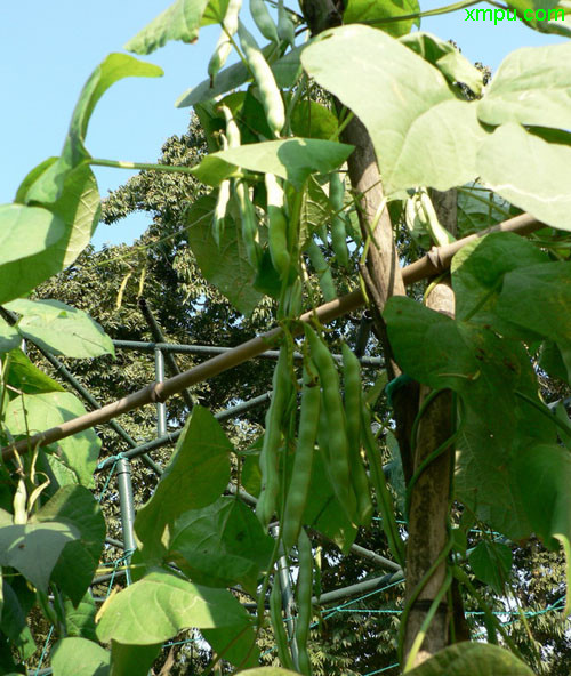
I'm trying to figure out if the green leaf near (397, 106) or the green bean pod near (334, 423) is closer to the camera. Which? Use a full sentence.
Answer: Depth-wise, of the green leaf near (397, 106) and the green bean pod near (334, 423), the nearer is the green leaf.
Give me the range from the camera to point (537, 433). Report lengths in centimeters. Use a full sentence.
Answer: The distance between the lens and point (537, 433) is 95.0 cm.
whats closer to the camera point (404, 137) or the metal pipe near (126, 510)
Use a full sentence.
Answer: In the comparison between point (404, 137) and the metal pipe near (126, 510), the closer to the camera is point (404, 137).
What is the distance between the camera and point (495, 411)? Report lengths in centimeters. Use a full sentence.
Answer: In camera coordinates, point (495, 411) has a depth of 88.8 cm.
How far does point (326, 388) lie from the point of view of this shot? Report lengths in centimeters. Use a full sentence.
Answer: The picture puts point (326, 388) at a depth of 87.8 cm.
What is the Euclidean distance between the green bean pod near (334, 423) and the metal pipe near (126, 510)? Report lengths in centimeters. Use a full sentence.
Answer: The estimated distance from the metal pipe near (126, 510) to the green bean pod near (334, 423) is 213.6 cm.
